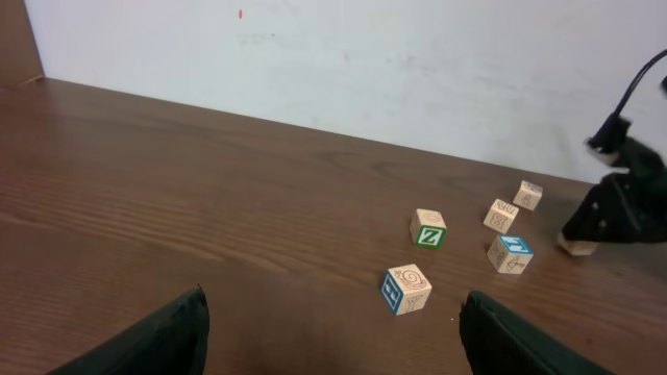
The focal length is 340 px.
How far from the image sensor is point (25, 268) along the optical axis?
10.79 inches

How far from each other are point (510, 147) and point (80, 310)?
24.60 inches

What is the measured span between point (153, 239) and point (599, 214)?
457 mm

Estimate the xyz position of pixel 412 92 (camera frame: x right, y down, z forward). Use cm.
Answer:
(12.6, -15.9, 55.7)

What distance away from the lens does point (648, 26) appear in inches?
18.85

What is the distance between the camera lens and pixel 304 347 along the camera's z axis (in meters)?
0.258

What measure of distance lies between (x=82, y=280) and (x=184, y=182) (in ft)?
0.527

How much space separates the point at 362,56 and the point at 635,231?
1.348 ft

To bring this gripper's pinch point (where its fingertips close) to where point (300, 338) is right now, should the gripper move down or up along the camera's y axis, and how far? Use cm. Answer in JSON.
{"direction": "down", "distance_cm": 8.3}

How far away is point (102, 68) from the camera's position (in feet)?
1.912

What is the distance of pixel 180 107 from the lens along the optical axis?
0.594 metres

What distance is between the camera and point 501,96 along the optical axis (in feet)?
1.795

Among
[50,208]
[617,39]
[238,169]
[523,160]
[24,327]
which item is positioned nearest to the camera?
[24,327]

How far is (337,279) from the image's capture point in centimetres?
32.1

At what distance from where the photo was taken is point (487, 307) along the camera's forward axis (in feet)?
0.266

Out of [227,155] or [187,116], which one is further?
[187,116]

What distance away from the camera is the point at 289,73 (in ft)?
1.836

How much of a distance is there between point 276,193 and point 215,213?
8.2 cm

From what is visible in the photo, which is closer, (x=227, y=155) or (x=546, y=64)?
(x=227, y=155)

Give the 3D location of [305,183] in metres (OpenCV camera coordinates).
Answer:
(-0.039, -0.006, 0.452)

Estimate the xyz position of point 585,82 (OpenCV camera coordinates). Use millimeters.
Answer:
(391, -166, 525)

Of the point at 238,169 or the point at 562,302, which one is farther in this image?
the point at 238,169

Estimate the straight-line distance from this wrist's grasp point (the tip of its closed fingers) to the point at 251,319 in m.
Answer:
0.200

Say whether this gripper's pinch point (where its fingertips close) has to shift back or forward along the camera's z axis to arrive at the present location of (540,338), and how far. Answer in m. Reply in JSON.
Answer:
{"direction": "back", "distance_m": 0.029}

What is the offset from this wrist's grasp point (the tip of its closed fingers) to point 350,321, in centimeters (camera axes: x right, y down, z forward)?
(1.4, 7.8, 18.9)

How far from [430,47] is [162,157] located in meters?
0.422

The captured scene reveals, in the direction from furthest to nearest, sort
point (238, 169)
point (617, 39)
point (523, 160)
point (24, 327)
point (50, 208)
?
point (523, 160)
point (617, 39)
point (238, 169)
point (50, 208)
point (24, 327)
